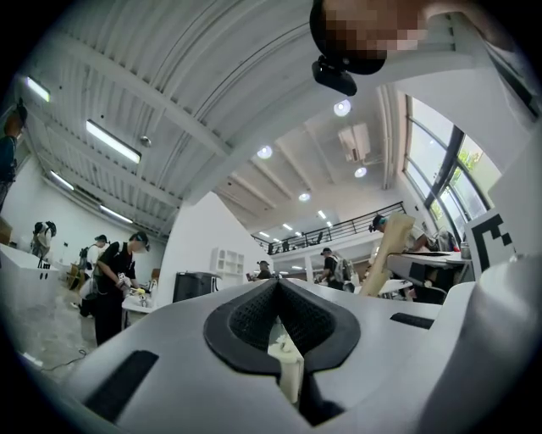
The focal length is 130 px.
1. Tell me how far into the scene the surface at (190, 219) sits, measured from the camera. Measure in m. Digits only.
2.42
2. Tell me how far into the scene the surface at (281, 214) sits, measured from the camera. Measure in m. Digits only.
8.11
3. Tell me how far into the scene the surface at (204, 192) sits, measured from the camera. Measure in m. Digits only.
2.11
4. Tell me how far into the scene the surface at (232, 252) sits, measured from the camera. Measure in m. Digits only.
3.64
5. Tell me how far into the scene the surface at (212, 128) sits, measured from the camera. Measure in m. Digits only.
1.38
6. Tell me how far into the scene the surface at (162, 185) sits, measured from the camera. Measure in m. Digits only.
2.17
